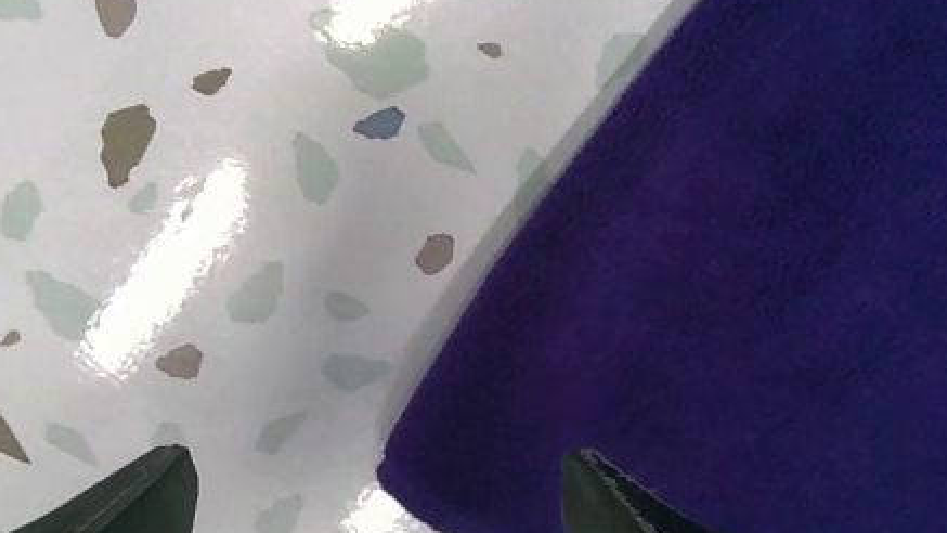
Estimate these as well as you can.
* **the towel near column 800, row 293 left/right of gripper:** Right.
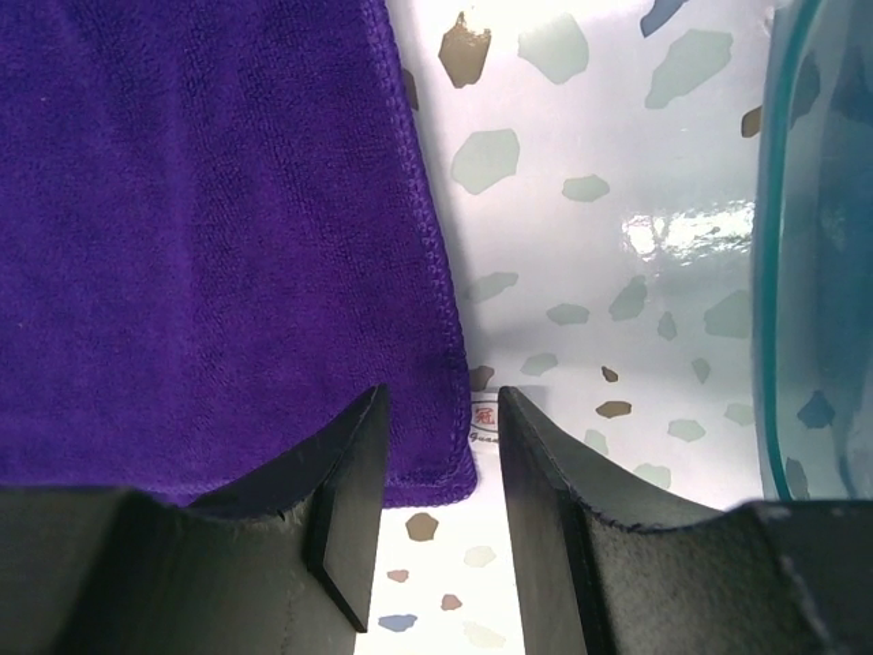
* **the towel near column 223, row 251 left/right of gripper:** Left.
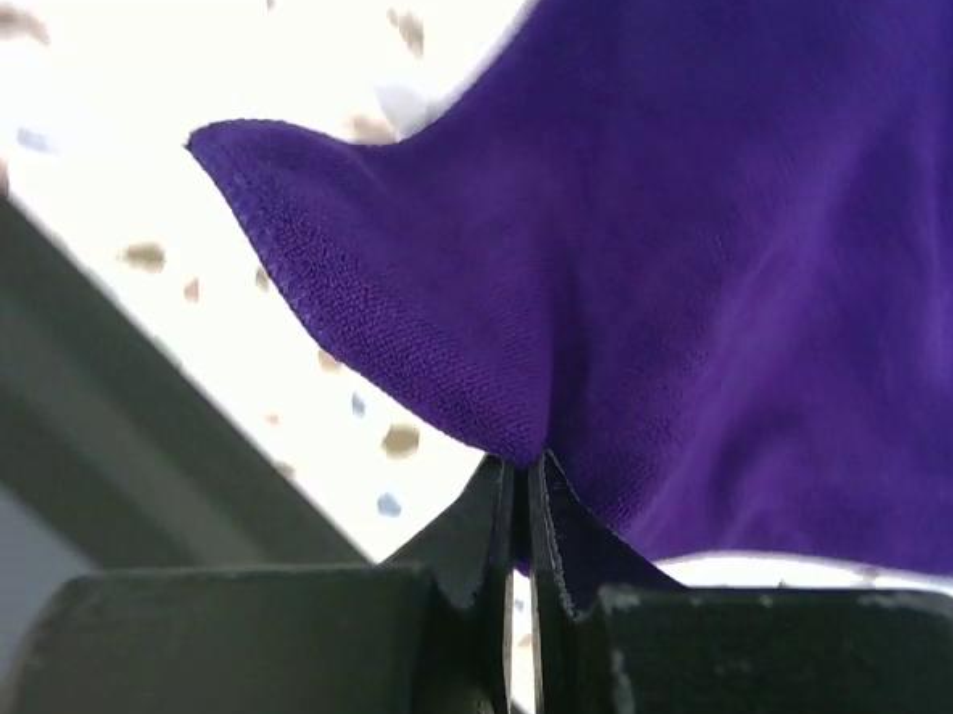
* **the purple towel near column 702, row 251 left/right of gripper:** Right.
